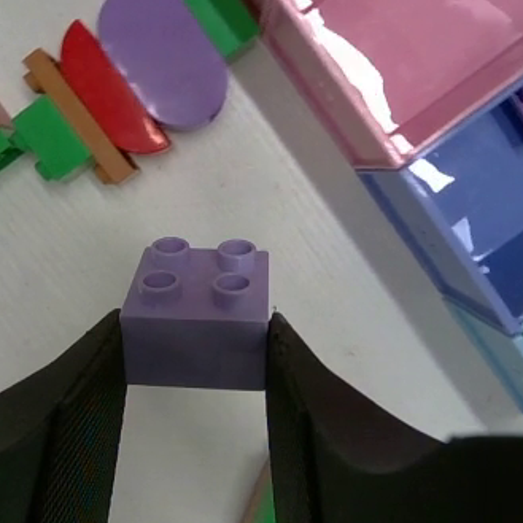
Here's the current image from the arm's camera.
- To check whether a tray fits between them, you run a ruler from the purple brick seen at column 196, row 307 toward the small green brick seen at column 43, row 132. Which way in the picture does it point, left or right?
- left
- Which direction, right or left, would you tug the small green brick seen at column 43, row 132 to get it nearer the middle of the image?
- right
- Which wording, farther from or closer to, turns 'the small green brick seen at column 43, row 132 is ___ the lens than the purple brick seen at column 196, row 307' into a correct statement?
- farther from
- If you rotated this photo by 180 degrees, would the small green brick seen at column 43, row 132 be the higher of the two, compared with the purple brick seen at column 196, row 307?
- no
